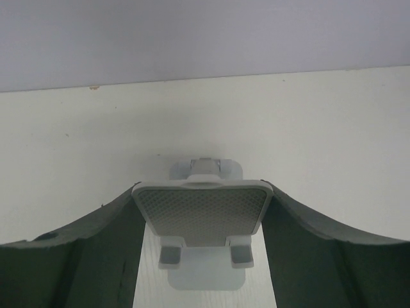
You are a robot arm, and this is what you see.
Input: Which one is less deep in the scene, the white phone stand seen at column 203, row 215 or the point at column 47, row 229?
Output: The white phone stand seen at column 203, row 215.
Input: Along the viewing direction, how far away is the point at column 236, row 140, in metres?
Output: 0.277 metres.
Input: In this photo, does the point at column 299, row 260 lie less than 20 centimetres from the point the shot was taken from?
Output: Yep.
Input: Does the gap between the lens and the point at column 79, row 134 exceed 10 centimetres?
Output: Yep.
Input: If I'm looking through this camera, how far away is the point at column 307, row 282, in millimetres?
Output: 77 millimetres.
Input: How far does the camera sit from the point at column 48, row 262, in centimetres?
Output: 5.4 centimetres.
